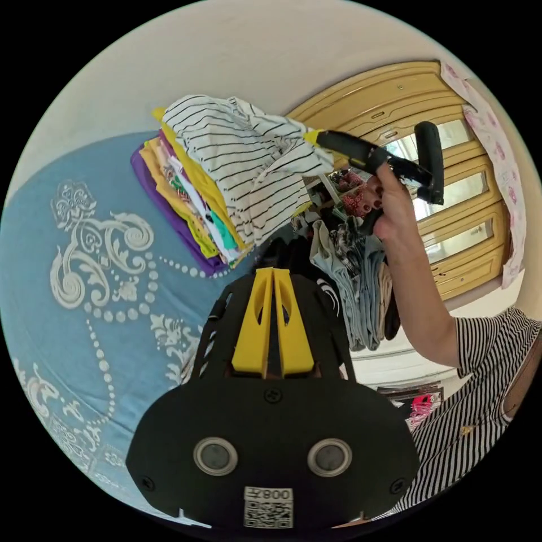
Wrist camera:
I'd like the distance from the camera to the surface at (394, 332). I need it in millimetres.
~392 millimetres
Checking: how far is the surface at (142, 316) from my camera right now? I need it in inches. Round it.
~8 inches
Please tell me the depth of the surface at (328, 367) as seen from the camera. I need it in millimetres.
~60 millimetres
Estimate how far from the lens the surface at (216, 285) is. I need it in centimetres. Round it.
~34 centimetres
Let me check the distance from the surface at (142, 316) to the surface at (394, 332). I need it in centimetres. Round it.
~63 centimetres
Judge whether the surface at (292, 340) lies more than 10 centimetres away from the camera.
No
